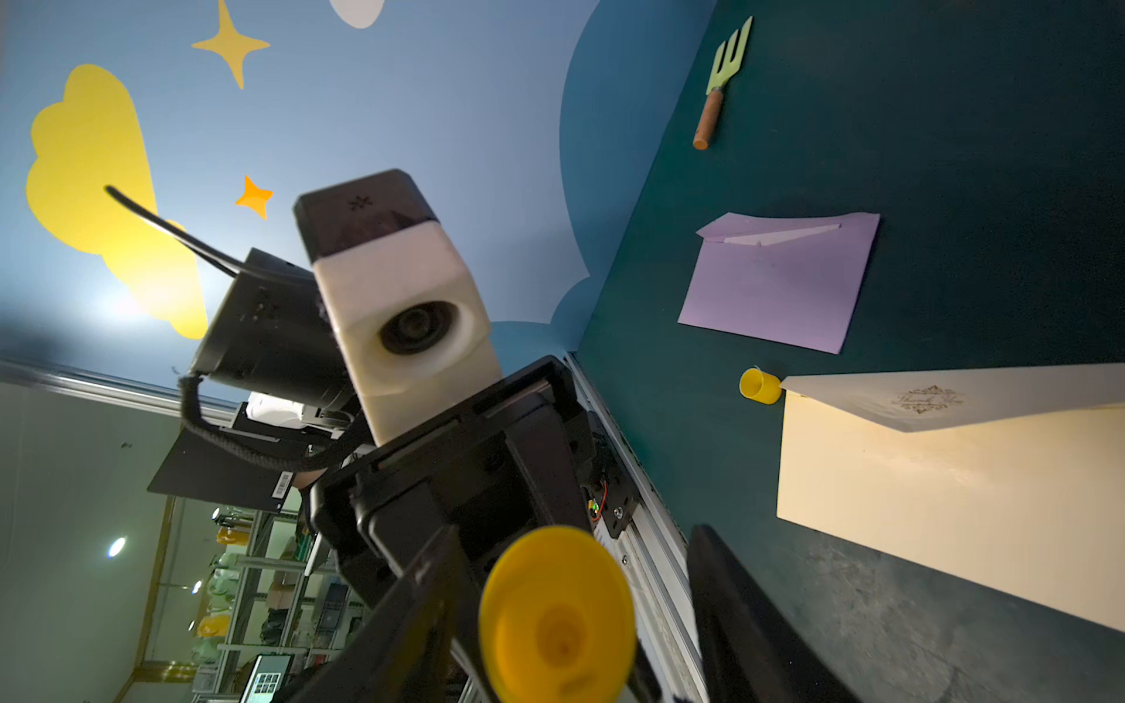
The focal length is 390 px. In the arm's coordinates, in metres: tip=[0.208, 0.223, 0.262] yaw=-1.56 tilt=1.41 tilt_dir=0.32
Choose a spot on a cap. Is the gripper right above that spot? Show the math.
Cap: at (759, 385)
Spot straight below the gripper: (1072, 646)
Error right in the image ≈ -0.086 m
Error up in the image ≈ 0.188 m
Image right, in the arm's axes = (cos(yaw), sin(yaw)) = (cos(-1.56), sin(-1.56)) = (0.011, -1.000)
Image up, in the arm's axes = (-sin(yaw), cos(yaw)) = (1.000, 0.011)
Move = error right × image right + error up × image up = -0.086 × (0.011, -1.000) + 0.188 × (1.000, 0.011) = (0.187, 0.088) m
Target = tip + move = (0.208, 0.223) + (0.187, 0.088) = (0.395, 0.311) m
Length of the move = √(0.187² + 0.088²) = 0.207 m
Lined up (within 0.02 m)? 0.207 ≥ 0.02, so no
